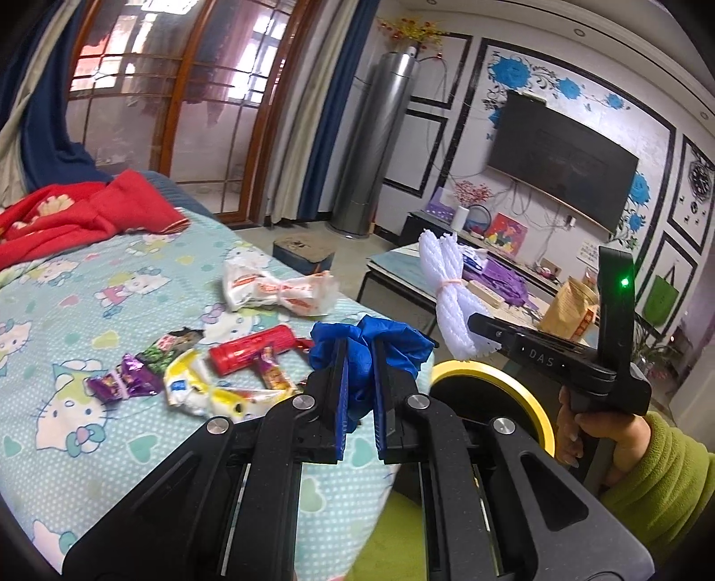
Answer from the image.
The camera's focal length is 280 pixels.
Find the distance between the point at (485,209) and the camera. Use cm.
207.3
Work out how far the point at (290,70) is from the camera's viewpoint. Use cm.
160.9
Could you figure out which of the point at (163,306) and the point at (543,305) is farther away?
point at (543,305)
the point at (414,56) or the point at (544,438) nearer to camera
point at (544,438)
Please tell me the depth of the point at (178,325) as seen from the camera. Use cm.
27.7
